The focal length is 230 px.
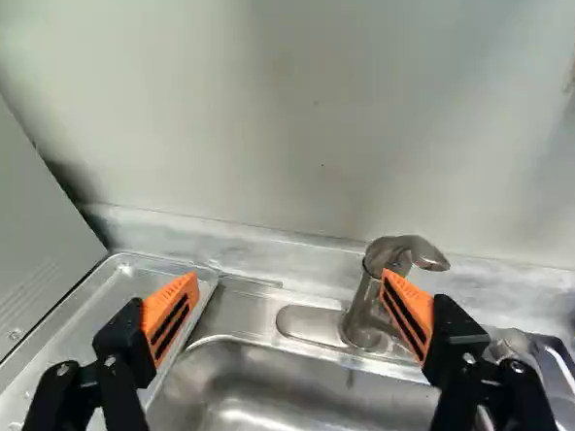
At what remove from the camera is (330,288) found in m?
0.394

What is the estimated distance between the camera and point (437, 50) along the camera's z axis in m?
0.208

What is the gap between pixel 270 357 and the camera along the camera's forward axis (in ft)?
1.076

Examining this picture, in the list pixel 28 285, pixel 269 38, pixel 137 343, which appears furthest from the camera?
pixel 28 285

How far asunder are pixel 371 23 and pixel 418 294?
0.758 ft

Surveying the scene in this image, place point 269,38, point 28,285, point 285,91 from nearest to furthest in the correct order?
point 269,38 < point 285,91 < point 28,285

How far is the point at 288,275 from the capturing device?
403mm

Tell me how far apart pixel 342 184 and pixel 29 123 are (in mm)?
497

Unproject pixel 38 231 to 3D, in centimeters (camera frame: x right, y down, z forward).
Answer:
(-34.1, 2.2, 30.4)

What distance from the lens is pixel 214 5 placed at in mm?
221

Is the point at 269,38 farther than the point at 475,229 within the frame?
No

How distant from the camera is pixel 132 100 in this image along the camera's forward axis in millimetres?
297

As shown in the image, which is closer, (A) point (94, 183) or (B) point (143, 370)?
(B) point (143, 370)

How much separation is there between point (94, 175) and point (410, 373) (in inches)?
22.74

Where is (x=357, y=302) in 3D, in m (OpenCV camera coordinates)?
(0.087, 0.108, 0.280)

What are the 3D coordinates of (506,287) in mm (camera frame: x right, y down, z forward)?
(315, 104, 320)

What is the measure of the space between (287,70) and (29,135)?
447mm

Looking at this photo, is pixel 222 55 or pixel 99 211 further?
pixel 99 211

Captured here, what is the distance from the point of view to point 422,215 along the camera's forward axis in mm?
315

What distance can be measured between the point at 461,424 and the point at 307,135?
10.63 inches

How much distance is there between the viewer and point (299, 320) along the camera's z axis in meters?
0.346

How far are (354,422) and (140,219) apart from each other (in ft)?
1.659

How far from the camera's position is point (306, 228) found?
0.373 meters
